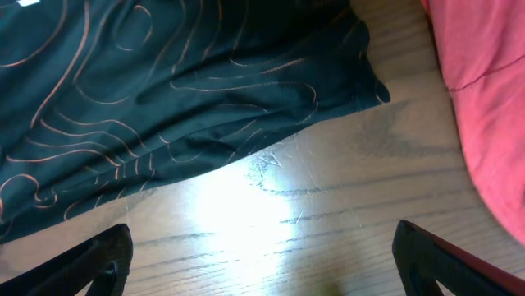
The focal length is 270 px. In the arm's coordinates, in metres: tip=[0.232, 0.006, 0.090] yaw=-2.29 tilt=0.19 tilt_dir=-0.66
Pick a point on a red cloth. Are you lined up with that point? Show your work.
Red cloth: pixel (478, 25)
Where the gripper would land: (262, 161)
Offset right in the image ~ 0.128 m
Offset up in the image ~ 0.089 m
Image right, in the arm's axes = (cos(yaw), sin(yaw)) = (cos(-2.29), sin(-2.29)) = (-0.659, -0.752)
Image up, in the arm's axes = (-sin(yaw), cos(yaw)) = (0.752, -0.659)
Move = offset right * image right + offset up * image up = 0.128 * (-0.659, -0.752) + 0.089 * (0.752, -0.659) = (-0.017, -0.155) m
Target = tip + move = (0.232, 0.006) + (-0.017, -0.155) = (0.215, -0.149) m
Distance to move = sqrt((-0.017)**2 + (-0.155)**2) = 0.156 m
Lined up (within 0.02 m)? 0.156 >= 0.02, so no
